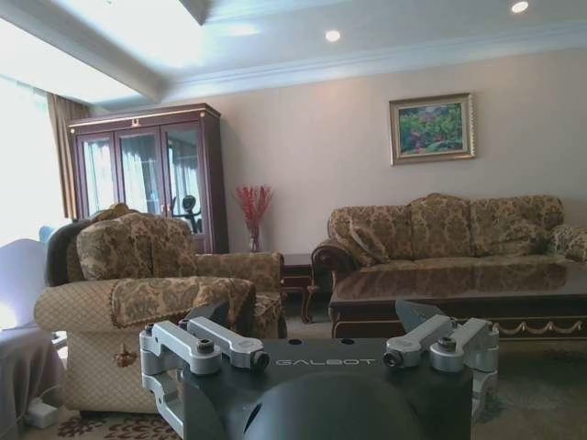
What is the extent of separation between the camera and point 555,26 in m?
3.16

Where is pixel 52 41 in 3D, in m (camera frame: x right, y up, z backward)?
(-1.706, 1.300, -2.525)

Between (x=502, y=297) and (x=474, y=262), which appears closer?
(x=502, y=297)

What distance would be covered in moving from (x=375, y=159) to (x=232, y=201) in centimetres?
150.8

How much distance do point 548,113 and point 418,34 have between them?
137.8cm

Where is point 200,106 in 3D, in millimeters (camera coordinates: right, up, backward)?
(-867, 1096, -3317)

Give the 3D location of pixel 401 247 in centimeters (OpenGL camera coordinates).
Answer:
(93.3, -19.6, -315.8)

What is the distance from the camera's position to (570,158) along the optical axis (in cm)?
320.9

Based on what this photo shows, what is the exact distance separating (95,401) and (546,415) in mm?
1919

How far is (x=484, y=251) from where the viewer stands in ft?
9.76

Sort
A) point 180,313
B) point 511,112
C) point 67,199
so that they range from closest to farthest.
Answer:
point 180,313 < point 511,112 < point 67,199

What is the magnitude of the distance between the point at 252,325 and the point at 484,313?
102.6 cm

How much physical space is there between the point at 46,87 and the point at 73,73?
51.5 centimetres

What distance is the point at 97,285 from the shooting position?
1539 mm

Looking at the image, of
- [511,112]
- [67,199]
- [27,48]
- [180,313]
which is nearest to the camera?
[180,313]

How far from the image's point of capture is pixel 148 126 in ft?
11.33

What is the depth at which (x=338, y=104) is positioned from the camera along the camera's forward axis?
11.654 ft

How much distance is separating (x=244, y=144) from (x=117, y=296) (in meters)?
2.54

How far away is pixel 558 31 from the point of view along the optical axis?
3.18 m

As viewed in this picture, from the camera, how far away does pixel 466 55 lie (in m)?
3.33

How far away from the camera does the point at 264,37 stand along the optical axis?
305.6 cm

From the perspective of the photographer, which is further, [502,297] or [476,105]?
[476,105]

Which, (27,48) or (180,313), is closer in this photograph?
(180,313)
